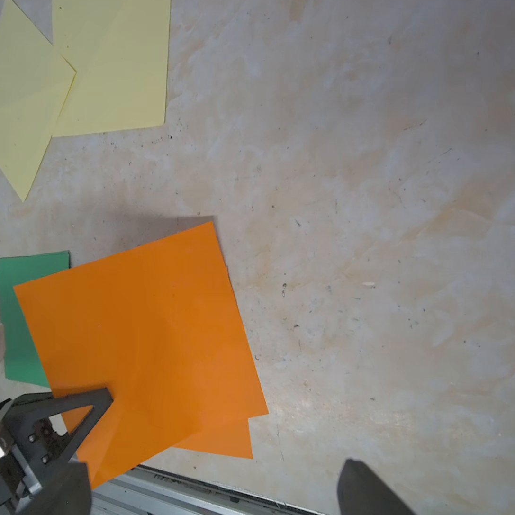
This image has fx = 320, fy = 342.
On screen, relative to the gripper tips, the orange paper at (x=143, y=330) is higher.
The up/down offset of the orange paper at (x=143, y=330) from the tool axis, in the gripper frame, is 3.1 inches down.
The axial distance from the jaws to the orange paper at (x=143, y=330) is 7.2 inches.
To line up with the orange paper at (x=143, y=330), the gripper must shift left.
